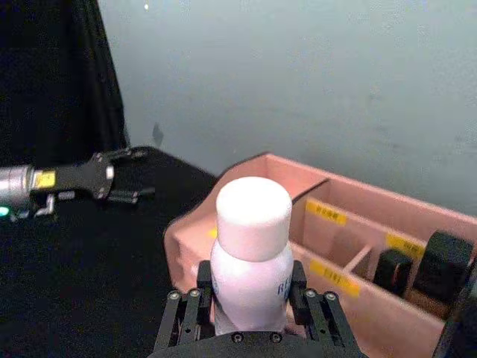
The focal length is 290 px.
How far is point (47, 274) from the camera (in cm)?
41.7
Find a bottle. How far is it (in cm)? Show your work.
Position in the image: (250, 256)
Edge pixels: (211, 256), (291, 254)
Size in pixels = √((291 − 211)² + (256 − 254)²) = 80 px
True size ≈ 3.7 cm
Depth = focal length × true size / size in pixels = 290 × 3.7 / 80 = 13.4 cm
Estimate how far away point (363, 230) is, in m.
0.296
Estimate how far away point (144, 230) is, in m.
0.508
